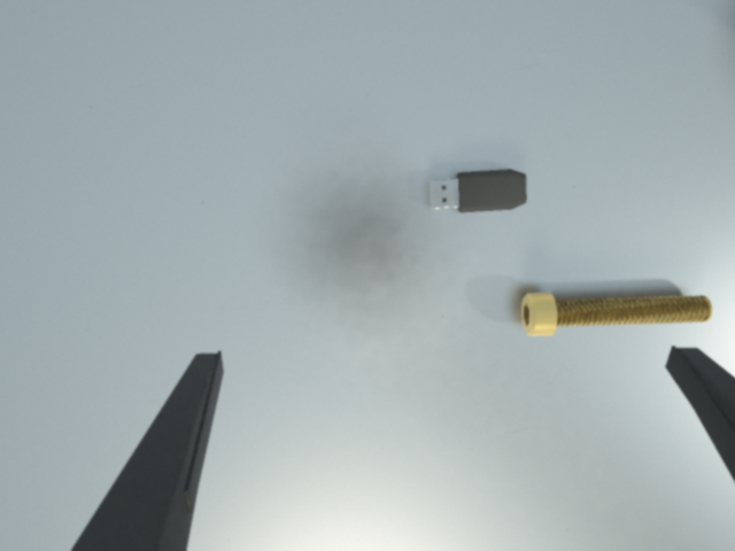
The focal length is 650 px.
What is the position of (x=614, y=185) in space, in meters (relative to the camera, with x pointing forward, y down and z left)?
(0.287, -0.039, -0.106)

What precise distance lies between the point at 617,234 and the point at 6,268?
270 mm

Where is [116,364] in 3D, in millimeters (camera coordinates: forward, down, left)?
(292, 41, 114)

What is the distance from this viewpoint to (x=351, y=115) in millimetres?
277

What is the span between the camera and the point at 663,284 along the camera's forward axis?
296 mm

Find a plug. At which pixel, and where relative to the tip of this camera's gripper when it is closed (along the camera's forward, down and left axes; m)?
(480, 191), offset (0.164, -0.050, -0.034)

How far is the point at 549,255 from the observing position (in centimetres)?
29.1

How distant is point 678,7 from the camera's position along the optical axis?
27.6 cm

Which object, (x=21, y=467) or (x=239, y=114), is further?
(x=21, y=467)

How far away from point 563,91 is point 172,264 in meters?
0.183

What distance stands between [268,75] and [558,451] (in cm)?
21.3

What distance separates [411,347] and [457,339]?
0.021 metres

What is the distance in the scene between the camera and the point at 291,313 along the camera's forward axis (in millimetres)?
291

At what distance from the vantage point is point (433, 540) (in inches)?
12.31

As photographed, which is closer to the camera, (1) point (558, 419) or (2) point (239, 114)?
(2) point (239, 114)

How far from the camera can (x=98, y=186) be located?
27.8 centimetres

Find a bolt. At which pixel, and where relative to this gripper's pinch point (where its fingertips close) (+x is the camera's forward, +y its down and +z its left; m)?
(610, 311), offset (0.168, 0.001, -0.089)

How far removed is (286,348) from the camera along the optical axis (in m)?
0.294
